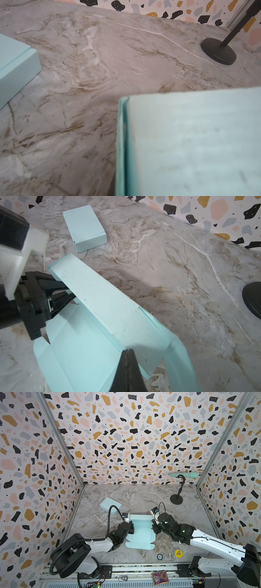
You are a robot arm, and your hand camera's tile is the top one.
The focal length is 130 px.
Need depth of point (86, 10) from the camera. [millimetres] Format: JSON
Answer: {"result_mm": 375}
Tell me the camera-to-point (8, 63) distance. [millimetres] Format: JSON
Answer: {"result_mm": 160}
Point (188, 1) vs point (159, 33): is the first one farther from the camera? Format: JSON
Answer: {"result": true}
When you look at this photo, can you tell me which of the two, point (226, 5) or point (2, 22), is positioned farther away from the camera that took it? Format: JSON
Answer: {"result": "point (226, 5)"}
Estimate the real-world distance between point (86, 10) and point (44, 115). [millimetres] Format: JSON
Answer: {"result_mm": 327}
